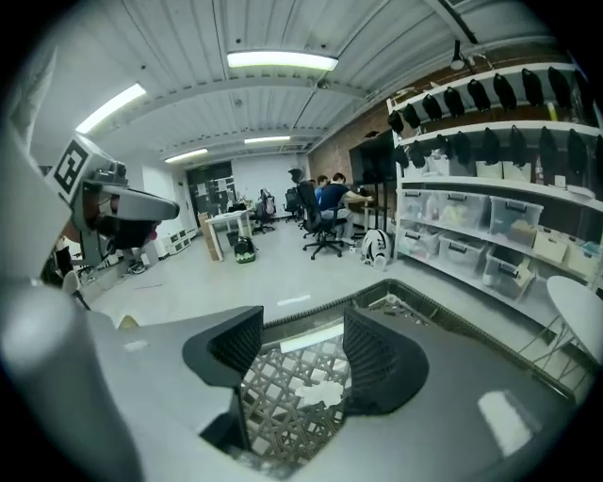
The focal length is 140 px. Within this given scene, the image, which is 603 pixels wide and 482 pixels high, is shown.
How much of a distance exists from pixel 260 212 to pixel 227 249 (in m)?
1.31

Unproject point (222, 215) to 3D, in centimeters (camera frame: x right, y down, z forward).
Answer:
(-150.0, -44.6, 241.4)

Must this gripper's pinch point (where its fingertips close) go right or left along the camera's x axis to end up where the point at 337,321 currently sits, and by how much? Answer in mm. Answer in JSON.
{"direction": "right", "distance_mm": 87}

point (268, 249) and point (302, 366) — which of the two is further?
point (268, 249)

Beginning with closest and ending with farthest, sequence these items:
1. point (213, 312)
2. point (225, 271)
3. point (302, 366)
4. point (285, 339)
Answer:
point (302, 366)
point (285, 339)
point (213, 312)
point (225, 271)

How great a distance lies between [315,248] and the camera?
2.42m

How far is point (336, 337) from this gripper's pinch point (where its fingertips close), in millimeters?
233

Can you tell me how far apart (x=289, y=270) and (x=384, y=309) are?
1.55 meters

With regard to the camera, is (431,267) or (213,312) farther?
(431,267)

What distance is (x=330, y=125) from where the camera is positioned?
10.995 ft

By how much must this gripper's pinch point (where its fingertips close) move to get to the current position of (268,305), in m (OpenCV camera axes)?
(-0.322, 0.560, 1.116)

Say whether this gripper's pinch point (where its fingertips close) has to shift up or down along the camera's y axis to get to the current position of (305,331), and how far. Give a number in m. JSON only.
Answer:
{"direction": "down", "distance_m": 0.153}

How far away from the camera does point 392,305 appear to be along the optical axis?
312 millimetres

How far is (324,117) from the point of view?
290.9 centimetres

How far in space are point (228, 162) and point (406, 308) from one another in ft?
18.30

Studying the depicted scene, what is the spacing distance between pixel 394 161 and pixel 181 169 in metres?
6.12

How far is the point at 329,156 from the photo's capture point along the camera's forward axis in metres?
3.79

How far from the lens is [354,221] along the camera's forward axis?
10.993ft

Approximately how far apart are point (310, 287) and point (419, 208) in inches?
53.90

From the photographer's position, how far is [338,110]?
2587 mm

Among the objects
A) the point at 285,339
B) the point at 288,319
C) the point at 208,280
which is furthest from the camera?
the point at 208,280

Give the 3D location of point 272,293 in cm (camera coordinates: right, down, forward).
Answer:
(-31.6, 55.4, 138.5)

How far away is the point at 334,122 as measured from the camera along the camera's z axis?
3.10 meters

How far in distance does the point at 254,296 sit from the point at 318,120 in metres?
4.17

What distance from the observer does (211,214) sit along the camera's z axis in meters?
2.27

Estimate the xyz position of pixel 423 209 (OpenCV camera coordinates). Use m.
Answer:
(1.153, -0.286, 1.118)

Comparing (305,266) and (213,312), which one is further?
(305,266)
